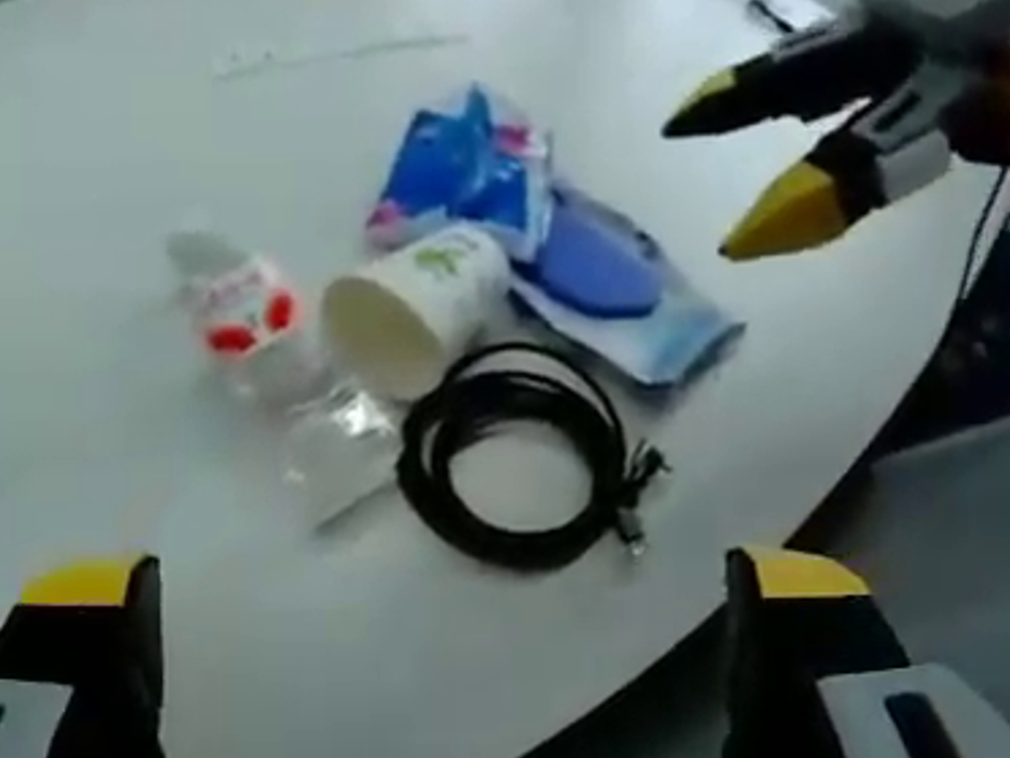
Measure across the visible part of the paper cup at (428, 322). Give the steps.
True size ≈ 5.6 cm
Endpoints: (396, 253), (448, 364)
Size in pixels = √((448 − 396)² + (364 − 253)²) = 123 px
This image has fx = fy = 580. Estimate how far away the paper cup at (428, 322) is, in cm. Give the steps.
Distance = focal length × true size ÷ size in pixels = 580 × 5.6 ÷ 123 = 26.4 cm
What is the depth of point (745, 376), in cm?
32.7
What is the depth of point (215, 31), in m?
0.577
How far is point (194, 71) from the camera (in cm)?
50.8
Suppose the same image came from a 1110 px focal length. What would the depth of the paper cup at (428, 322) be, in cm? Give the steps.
Distance = focal length × true size ÷ size in pixels = 1110 × 5.6 ÷ 123 = 50.5 cm
